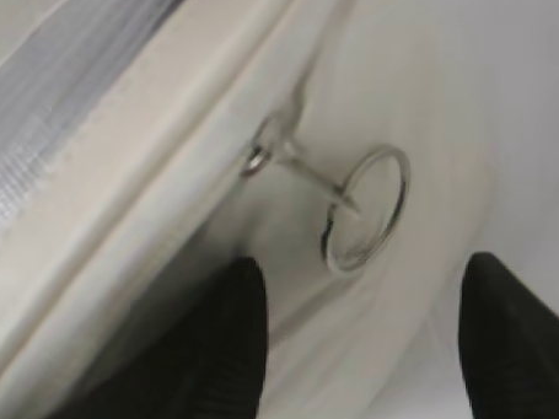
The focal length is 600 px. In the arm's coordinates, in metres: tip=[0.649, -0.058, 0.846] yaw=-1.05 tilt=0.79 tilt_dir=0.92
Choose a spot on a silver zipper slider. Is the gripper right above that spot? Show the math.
Silver zipper slider: pixel (258, 161)
Spot straight below the gripper: (457, 326)
Gap right in the image: about -0.008 m
Gap up in the image: about 0.023 m
Image right, in the arm's axes = (cos(yaw), sin(yaw)) = (cos(-1.05), sin(-1.05)) = (0.498, -0.867)
Image up, in the arm's axes = (-sin(yaw), cos(yaw)) = (0.867, 0.498)
Move = gap right * image right + gap up * image up = -0.008 * (0.498, -0.867) + 0.023 * (0.867, 0.498) = (0.016, 0.018) m
Target = tip + move = (0.649, -0.058) + (0.016, 0.018) = (0.665, -0.040) m
Distance to move = sqrt(0.016^2 + 0.018^2) = 0.024 m
Lined up (within 0.02 m)? 0.024 >= 0.02, so no
